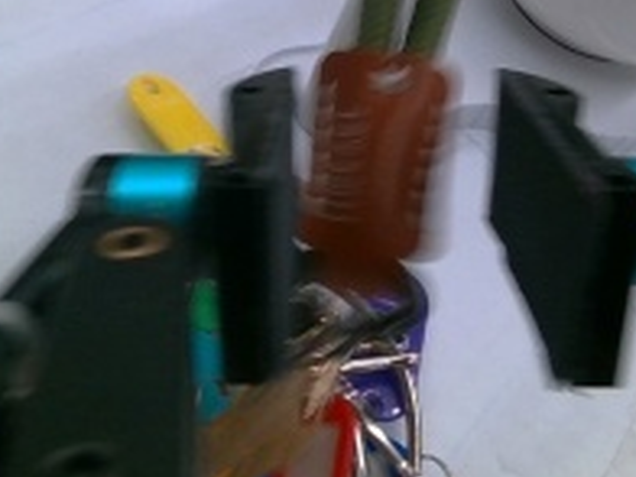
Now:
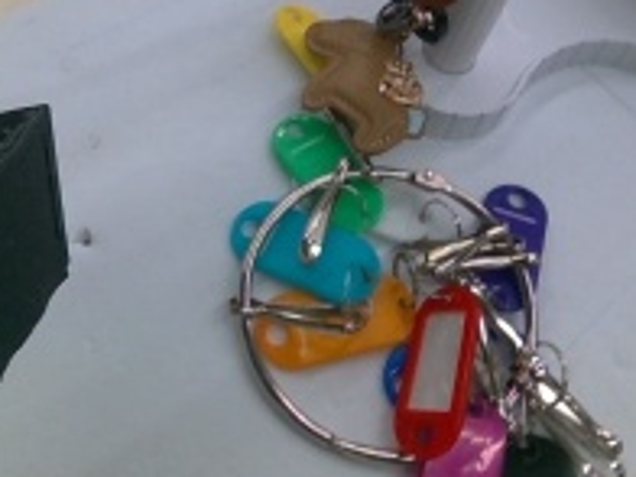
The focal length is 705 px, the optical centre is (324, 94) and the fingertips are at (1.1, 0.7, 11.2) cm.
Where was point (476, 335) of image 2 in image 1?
[352, 451]
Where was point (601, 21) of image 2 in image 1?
[480, 81]
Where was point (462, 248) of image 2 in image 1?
[337, 346]
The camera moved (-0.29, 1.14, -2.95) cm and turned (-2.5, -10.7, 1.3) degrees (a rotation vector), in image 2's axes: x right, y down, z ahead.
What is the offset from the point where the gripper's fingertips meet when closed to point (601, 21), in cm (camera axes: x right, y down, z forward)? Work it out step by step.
Match in image 1: (480, 81)
Lens distortion: small
Corrected for the turn = (480, 81) rotated by (2.5, 10.7, -1.3) degrees = (626, 43)
Disparity in x = 626 − 601 = 25 px
Pixels from centre = 626 − 324 = 302 px
Depth = (focal length × move right − pixels from centre × move ahead) ÷ disparity = (705 × (-0.29) − 302 × (-2.95)) ÷ 25 = (-204.45 − (-890.9)) ÷ 25 = 686.45 ÷ 25 = 27.5 cm
Right of the camera = (x − centre x) × depth ÷ focal length = (601 − 324) × 27.5 ÷ 705 = 10.8 cm
Down from the camera = (y − centre y) × depth ÷ focal length = (21 − 94) × 27.5 ÷ 705 = -2.8 cm
From the fingertips = (right, down, depth) − fingertips = (10.8, -2.8, 27.5) − (1.1, 0.7, 11.2) = (9.7, -3.5, 16.3) cm
Between the fingers? no
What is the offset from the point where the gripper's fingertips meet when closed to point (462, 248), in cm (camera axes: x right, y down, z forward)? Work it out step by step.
Match in image 1: (337, 346)
Lens distortion: small
Corrected for the turn = (337, 346) rotated by (2.5, 10.7, -1.3) degrees = (475, 315)
Disparity in y = 315 − 248 = 67 px
Pixels from centre = 315 − 94 = 221 px
Depth = (focal length × move down − pixels from centre × move ahead) ÷ disparity = (705 × 1.14 − 221 × (-2.95)) ÷ 67 = (803.7 − (-651.95)) ÷ 67 = 1455.65 ÷ 67 = 21.7 cm
Right of the camera = (x − centre x) × depth ÷ focal length = (462 − 324) × 21.7 ÷ 705 = 4.2 cm
Down from the camera = (y − centre y) × depth ÷ focal length = (248 − 94) × 21.7 ÷ 705 = 4.7 cm
From the fingertips = (right, down, depth) − fingertips = (4.2, 4.7, 21.7) − (1.1, 0.7, 11.2) = (3.1, 4.0, 10.5) cm
Between the fingers? no
